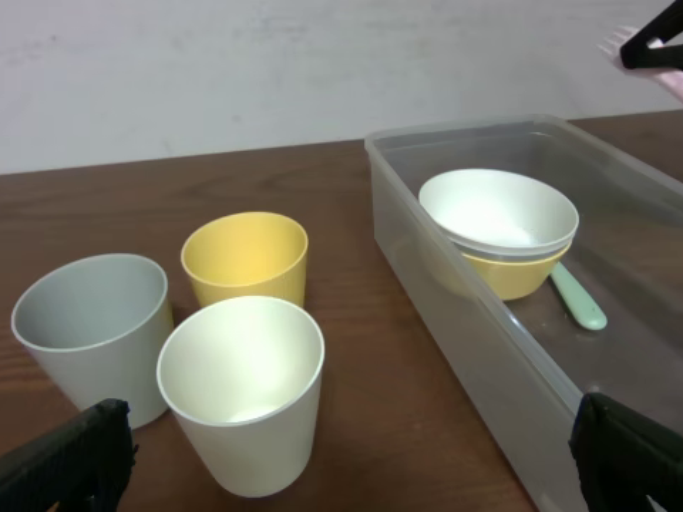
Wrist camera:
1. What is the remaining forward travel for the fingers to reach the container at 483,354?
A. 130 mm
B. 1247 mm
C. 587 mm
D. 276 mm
A
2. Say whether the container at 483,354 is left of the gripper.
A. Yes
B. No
B
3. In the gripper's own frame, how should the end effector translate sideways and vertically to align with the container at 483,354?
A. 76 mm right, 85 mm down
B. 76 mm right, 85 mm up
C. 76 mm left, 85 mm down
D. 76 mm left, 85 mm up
A
